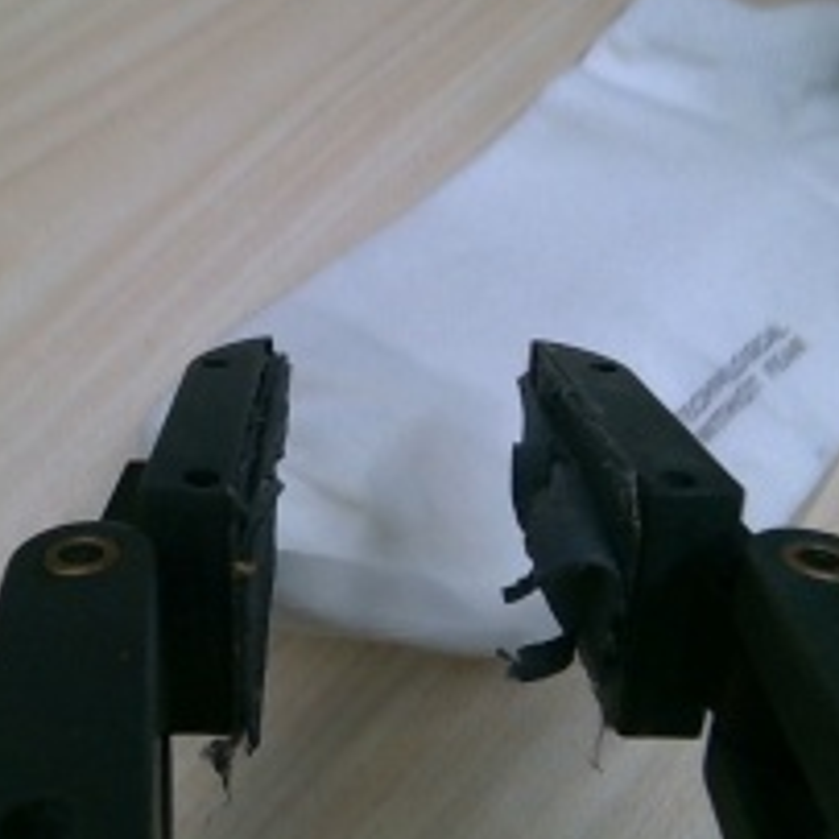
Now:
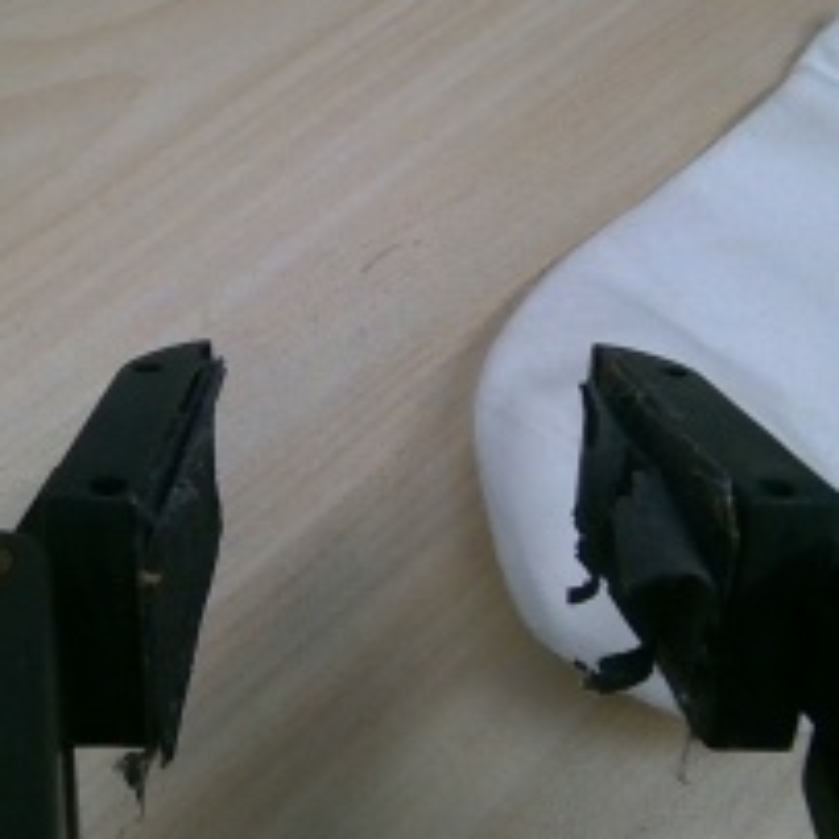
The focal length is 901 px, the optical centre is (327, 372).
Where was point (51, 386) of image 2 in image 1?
out of view
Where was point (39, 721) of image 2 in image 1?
on the gripper
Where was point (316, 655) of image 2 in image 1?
out of view
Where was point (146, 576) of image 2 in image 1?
on the gripper
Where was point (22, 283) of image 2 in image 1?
out of view
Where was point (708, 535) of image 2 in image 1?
on the gripper
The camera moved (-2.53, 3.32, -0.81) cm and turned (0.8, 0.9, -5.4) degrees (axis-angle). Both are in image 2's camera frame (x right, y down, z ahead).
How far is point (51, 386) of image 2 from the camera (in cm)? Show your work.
Match in image 1: out of view, so can't triangulate
Depth by eye: about 14.0 cm
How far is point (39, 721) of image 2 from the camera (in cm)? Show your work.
Match in image 1: it moves with the camera, so can't triangulate
Depth by eye: about 5.4 cm
